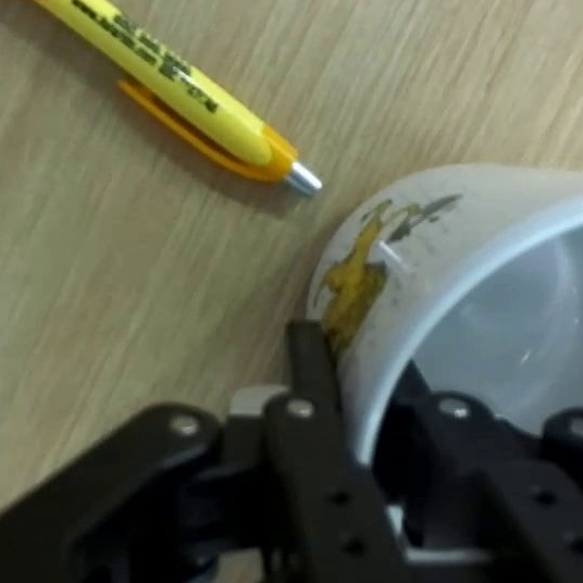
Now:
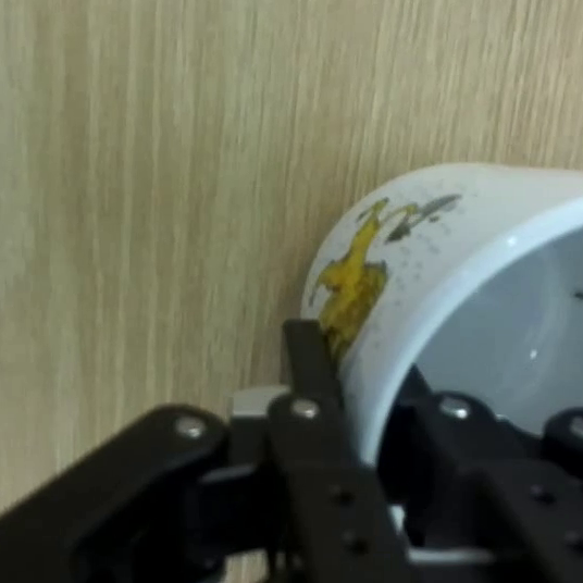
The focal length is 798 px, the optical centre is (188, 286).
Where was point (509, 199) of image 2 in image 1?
moved
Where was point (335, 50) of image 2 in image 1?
[111, 263]
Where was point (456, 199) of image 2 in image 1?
moved
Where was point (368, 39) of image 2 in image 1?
[144, 265]
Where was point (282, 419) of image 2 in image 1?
on the gripper
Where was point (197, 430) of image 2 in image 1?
on the gripper
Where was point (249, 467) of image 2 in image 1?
on the gripper
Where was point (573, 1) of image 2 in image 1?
hidden
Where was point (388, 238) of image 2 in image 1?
moved
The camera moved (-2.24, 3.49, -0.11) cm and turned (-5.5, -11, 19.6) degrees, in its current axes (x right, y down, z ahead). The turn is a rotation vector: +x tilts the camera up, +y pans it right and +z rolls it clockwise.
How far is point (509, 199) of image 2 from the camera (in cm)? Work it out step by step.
Same point in image 1: it moved, so can't triangulate
Estimated depth ≈ 13.2 cm
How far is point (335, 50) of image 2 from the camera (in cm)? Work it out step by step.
Same point in image 1: (111, 263)
Lens distortion: small
Corrected for the turn = (111, 263) rotated by (5.5, 11, -19.6) degrees = (245, 188)
Parallax in y = 188 - 50 = 138 px
Pixels from centre = 188 - 286 = -98 px
Depth = (focal length × move down - pixels from centre × move ahead) / parallax = (798 × 3.49 - (-98) × (-0.11)) / 138 = (2785.02 - 10.78) / 138 = 2774.24 / 138 = 20.1 cm
